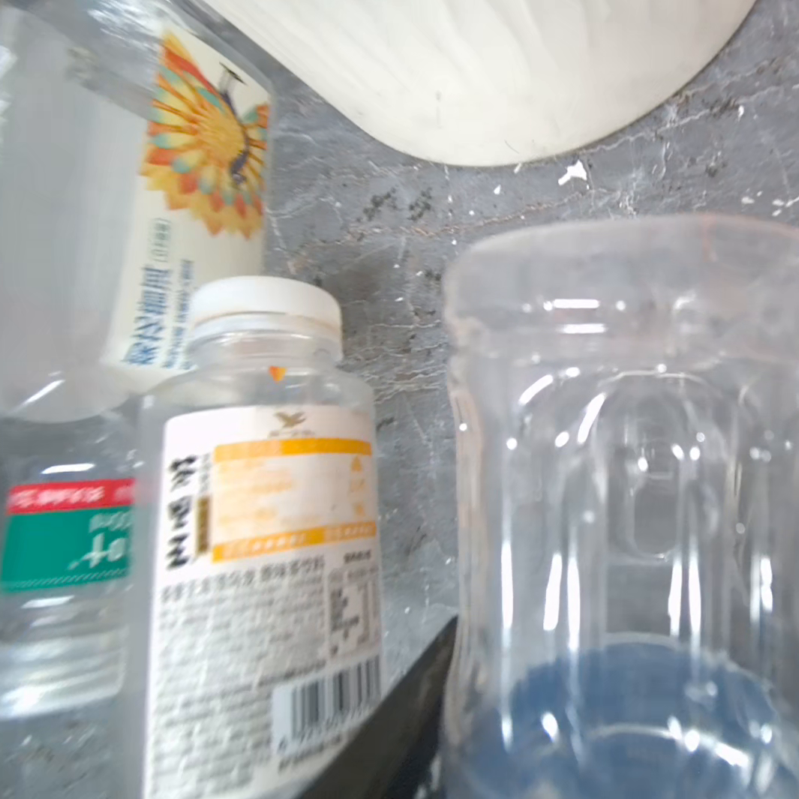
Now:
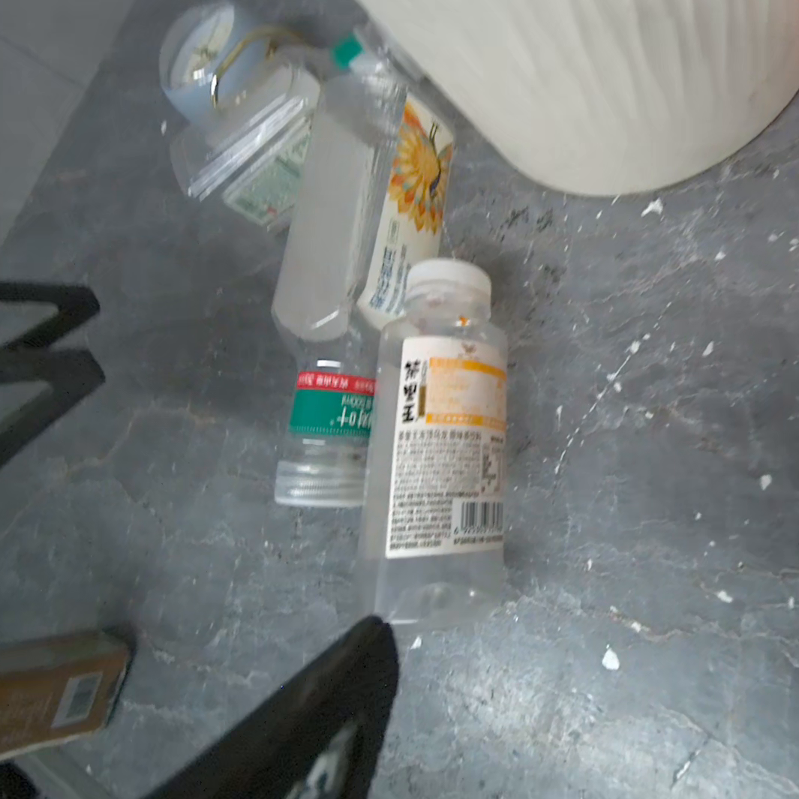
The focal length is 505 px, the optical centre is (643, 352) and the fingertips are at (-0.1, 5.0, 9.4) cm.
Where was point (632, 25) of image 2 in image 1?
out of view
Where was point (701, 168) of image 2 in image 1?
[638, 112]
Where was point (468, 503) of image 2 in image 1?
[305, 686]
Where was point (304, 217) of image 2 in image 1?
[0, 229]
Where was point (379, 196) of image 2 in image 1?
[124, 185]
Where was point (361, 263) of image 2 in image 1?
[100, 296]
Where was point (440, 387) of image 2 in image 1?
[239, 494]
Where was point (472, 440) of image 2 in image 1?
[307, 572]
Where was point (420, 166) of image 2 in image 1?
[206, 136]
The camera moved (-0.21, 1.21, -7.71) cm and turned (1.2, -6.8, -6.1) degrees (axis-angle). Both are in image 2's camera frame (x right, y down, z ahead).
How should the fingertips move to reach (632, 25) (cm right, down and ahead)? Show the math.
Same point in image 1: out of view, so can't triangulate
Depth ≈ 17.3 cm
Right of the camera ≈ -0.4 cm
Down from the camera ≈ -10.5 cm
From the fingertips = (right, down, depth) − fingertips = (-0.4, -10.5, 17.3) − (-0.1, 5.0, 9.4) = (-0.3, -15.5, 7.9) cm
If I closed now, would that point be between the fingertips? no
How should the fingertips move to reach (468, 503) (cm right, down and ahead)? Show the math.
Same point in image 1: (305, 686)
Lens distortion: small
Corrected for the turn = (305, 686) rotated by (-1.2, 6.8, 6.1) degrees = (351, 644)
Parallax in y = 644 − 503 = 141 px
Pixels from centre = 644 − 352 = 292 px
Depth = (focal length × move down − pixels from centre × move ahead) ÷ parallax = (505 × 1.21 − 292 × (-7.71)) ÷ 141 = (611.05 − (-2251.32)) ÷ 141 = 2862.37 ÷ 141 = 20.3 cm
Right of the camera ≈ -7.0 cm
Down from the camera ≈ 5.7 cm
From the fingertips = (right, down, depth) − fingertips = (-7.0, 5.7, 20.3) − (-0.1, 5.0, 9.4) = (-6.9, 0.7, 10.9) cm
If I closed now, would that point be between the fingertips? no
